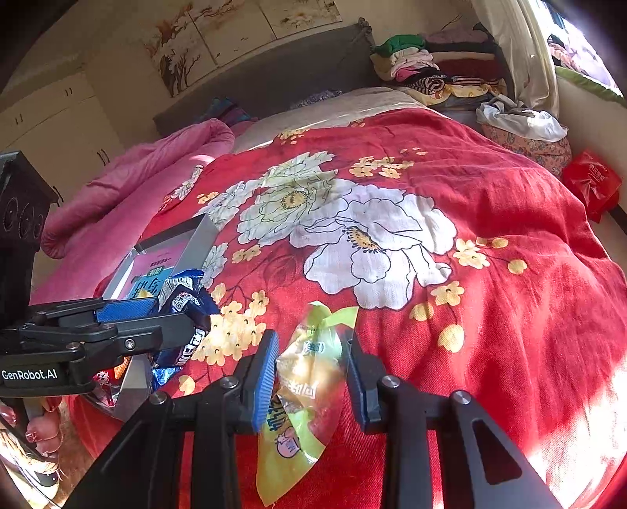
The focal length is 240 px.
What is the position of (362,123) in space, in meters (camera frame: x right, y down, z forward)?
(0.126, -0.368, 0.498)

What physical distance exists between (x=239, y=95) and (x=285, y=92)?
40.6 centimetres

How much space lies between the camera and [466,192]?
0.177 metres

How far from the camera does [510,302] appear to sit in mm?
113

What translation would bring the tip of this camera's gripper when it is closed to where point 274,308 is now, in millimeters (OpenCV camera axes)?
(-30, -9, 58)

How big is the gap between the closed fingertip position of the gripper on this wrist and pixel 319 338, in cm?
2.6

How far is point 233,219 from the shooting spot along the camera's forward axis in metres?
0.341

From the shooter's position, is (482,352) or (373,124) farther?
(373,124)

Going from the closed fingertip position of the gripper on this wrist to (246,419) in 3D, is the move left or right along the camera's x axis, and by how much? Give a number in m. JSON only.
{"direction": "left", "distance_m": 0.022}

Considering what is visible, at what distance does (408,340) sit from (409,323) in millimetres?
12

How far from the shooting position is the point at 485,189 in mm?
167

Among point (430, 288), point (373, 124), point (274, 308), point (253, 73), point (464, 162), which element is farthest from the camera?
point (253, 73)

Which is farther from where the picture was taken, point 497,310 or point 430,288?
point 430,288

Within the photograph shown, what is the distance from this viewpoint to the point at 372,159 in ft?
1.063

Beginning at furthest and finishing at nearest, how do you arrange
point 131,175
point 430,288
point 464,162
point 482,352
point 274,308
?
point 131,175, point 464,162, point 274,308, point 430,288, point 482,352

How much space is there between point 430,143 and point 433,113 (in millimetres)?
176

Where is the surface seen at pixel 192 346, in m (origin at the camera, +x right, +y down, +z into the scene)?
(-0.068, 0.042, 0.122)

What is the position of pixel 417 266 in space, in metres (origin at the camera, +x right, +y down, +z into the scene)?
(0.080, -0.006, 0.168)

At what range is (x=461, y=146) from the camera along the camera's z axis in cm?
26.2

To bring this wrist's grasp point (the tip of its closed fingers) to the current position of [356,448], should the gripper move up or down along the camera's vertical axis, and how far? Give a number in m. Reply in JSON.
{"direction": "down", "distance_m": 0.052}

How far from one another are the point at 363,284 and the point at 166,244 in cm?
36.1

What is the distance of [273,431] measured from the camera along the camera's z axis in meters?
0.090

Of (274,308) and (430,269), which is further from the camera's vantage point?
(274,308)

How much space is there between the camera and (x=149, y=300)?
0.475 feet

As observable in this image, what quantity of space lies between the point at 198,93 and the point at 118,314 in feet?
7.738

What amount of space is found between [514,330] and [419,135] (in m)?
0.365

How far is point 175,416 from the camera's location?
0.199 ft
